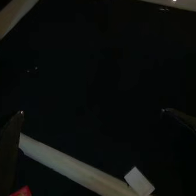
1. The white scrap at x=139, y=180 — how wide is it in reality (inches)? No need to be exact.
about 2 in
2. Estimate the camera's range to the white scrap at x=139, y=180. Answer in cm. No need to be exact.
about 75 cm
